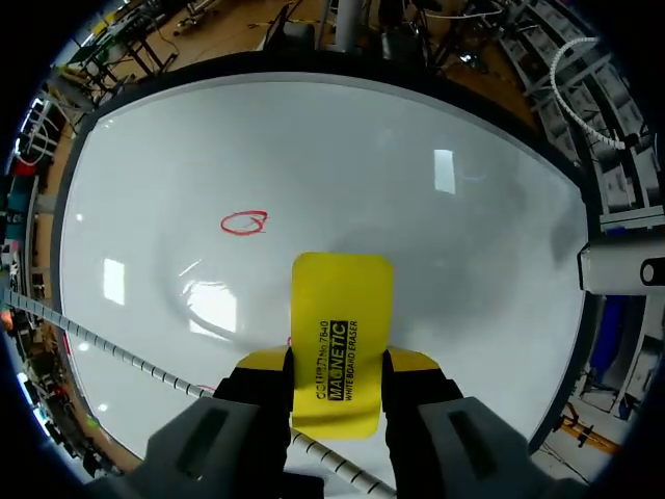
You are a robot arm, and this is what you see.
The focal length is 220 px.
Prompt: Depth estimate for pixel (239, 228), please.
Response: 5.9 in

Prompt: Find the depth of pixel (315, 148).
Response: 6.1 in

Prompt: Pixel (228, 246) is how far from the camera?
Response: 5.9 in

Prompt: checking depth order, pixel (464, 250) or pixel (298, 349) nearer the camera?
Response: Pixel (298, 349)

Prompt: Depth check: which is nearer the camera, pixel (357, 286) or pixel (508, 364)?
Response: Pixel (357, 286)

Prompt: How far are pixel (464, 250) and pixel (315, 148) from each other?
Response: 5.8 in

